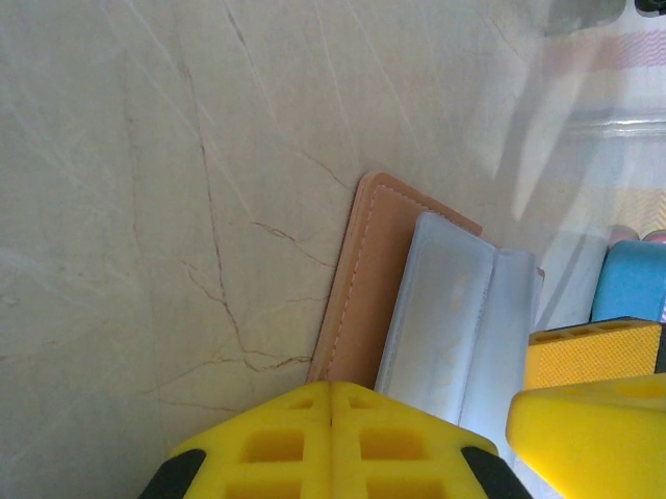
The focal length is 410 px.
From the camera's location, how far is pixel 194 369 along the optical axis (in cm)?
7.1

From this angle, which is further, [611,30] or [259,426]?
[611,30]

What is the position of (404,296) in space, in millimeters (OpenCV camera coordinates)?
(19, 11, 98)

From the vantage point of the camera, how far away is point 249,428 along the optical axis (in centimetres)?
6.9

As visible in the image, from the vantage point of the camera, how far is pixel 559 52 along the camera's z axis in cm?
18.6

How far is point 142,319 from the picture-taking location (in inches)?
2.47

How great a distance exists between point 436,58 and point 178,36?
76 millimetres

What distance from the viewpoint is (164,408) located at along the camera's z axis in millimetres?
68

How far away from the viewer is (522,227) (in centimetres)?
18.5

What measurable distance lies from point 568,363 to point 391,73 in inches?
4.71

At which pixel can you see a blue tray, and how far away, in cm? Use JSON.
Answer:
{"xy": [630, 281], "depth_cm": 33.4}

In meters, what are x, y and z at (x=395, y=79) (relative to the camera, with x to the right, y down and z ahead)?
(0.017, -0.042, 0.099)

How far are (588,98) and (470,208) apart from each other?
15.8 cm

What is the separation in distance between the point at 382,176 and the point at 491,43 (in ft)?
0.24

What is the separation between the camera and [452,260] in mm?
110

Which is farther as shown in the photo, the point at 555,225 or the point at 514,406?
the point at 555,225

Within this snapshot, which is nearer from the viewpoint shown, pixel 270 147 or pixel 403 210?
pixel 270 147

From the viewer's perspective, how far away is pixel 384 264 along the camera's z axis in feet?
0.33
